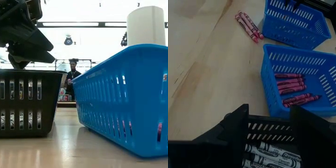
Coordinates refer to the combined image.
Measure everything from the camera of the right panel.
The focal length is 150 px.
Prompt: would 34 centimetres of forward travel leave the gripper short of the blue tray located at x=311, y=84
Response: no

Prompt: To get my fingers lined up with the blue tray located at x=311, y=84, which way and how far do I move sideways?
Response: My estimate is 9.8 centimetres to the right.

